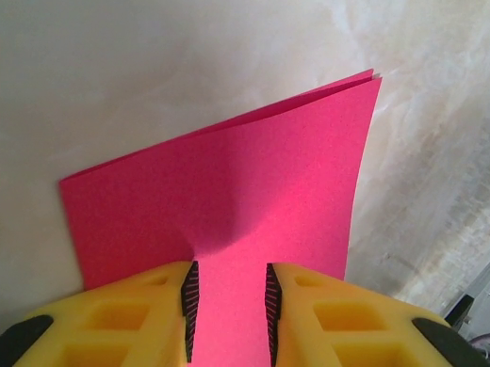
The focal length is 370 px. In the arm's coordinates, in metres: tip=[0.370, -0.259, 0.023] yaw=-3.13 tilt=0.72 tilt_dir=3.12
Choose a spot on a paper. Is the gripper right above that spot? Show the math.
Paper: pixel (237, 195)
Spot straight below the gripper: (214, 264)
Offset right in the picture ≈ 0.008 m
Offset up in the picture ≈ 0.019 m
Picture right, in the arm's axes = (cos(yaw), sin(yaw)) = (cos(-3.13), sin(-3.13)) = (-1.000, -0.012)
Picture up, in the arm's axes = (-sin(yaw), cos(yaw)) = (0.012, -1.000)
Move = offset right × picture right + offset up × picture up = 0.008 × (-1.000, -0.012) + 0.019 × (0.012, -1.000) = (-0.008, -0.019) m
Target = tip + move = (0.370, -0.259) + (-0.008, -0.019) = (0.362, -0.278) m
Length of the move = √((-0.008)² + (-0.019)²) = 0.021 m
Lined up (within 0.02 m)? 0.021 ≥ 0.02, so no
